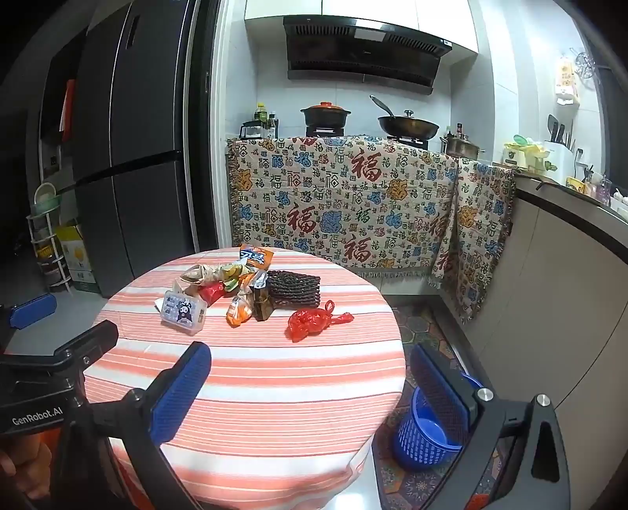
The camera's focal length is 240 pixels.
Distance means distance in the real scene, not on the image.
distance from the spot at 121,155 to the spot at 259,94: 848 millimetres
distance from the spot at 424,240 to the spot at 269,243: 656 millimetres
distance from the spot at 469,218 to the spot at 241,162: 904 millimetres
